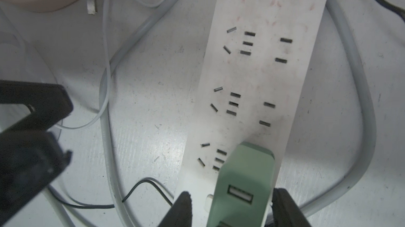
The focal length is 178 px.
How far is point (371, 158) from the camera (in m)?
0.14
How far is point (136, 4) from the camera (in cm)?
17.9
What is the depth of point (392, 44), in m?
0.14
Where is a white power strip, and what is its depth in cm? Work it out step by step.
Pixel: (268, 53)
Edges: (204, 55), (304, 78)
Size in pixels = √((304 - 204)² + (78 - 55)²) = 103 px
Actual size ≈ 7.0 cm
Distance from the camera = focal length · actual size / size in pixels = 178 · 7.0 / 103 = 12.1 cm
